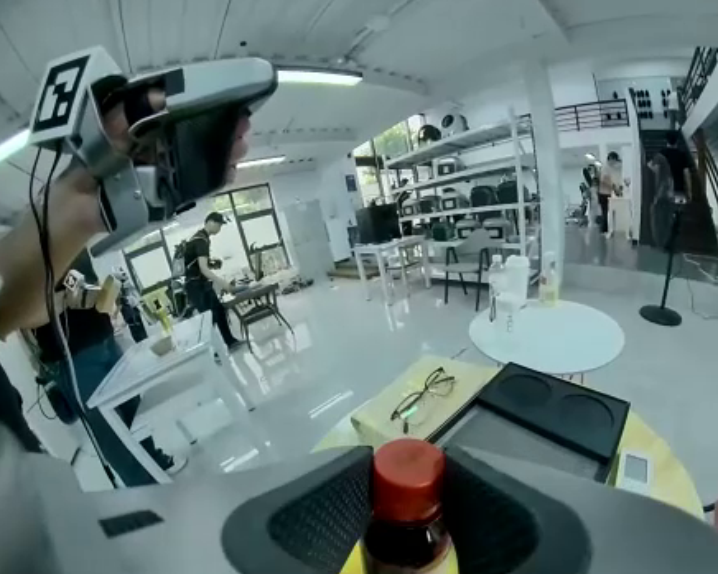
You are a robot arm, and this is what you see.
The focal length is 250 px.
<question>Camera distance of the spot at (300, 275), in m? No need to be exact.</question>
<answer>6.14 meters or so.</answer>
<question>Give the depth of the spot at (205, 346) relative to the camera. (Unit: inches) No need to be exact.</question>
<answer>Depth: 38 inches.</answer>
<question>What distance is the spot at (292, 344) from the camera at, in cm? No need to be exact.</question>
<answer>I'd say 294 centimeters.</answer>
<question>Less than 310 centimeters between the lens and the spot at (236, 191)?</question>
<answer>no</answer>
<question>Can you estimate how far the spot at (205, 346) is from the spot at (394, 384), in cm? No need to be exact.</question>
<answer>I get 88 centimeters.</answer>
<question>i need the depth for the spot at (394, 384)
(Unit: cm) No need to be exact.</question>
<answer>Depth: 45 centimeters.</answer>
